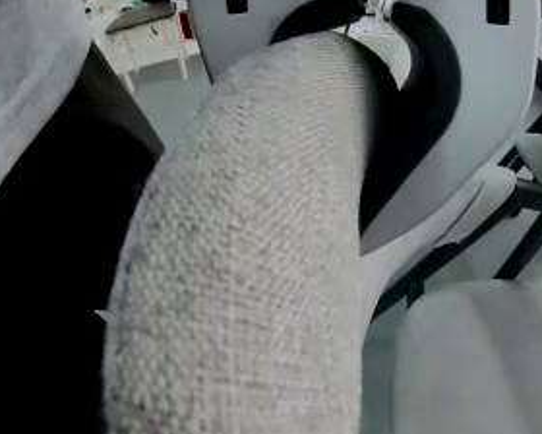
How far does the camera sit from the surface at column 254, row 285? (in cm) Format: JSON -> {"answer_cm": 6.2}
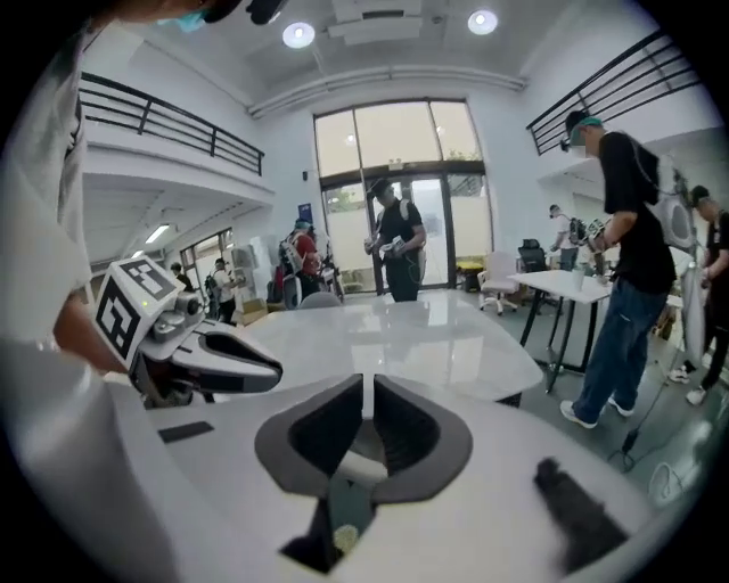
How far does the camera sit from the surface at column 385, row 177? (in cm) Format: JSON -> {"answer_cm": 312.1}
